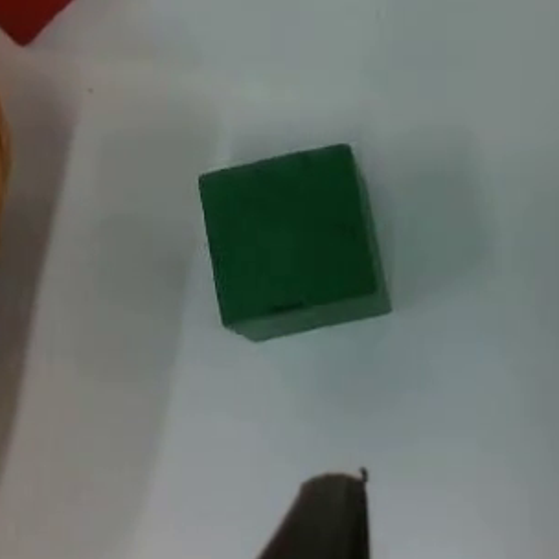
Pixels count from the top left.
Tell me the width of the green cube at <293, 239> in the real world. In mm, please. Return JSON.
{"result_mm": 51}
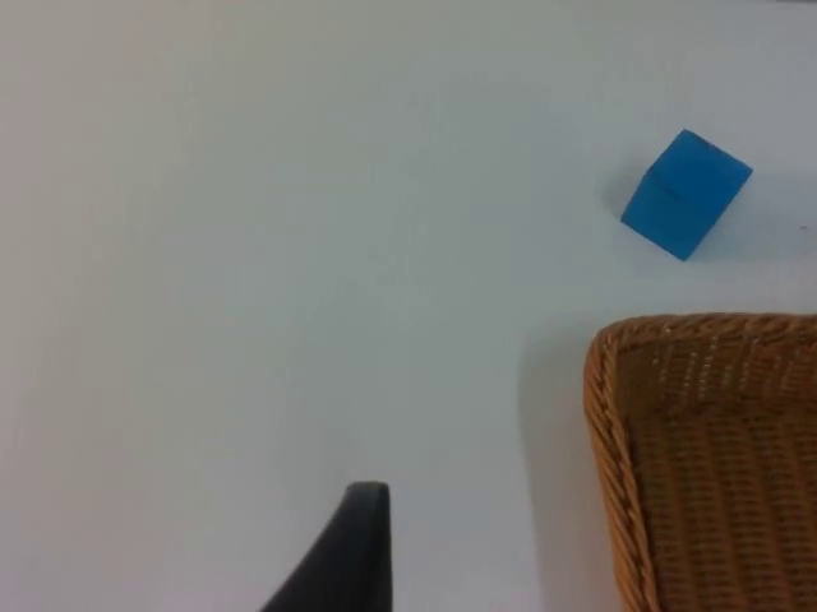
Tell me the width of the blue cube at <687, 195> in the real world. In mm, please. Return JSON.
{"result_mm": 50}
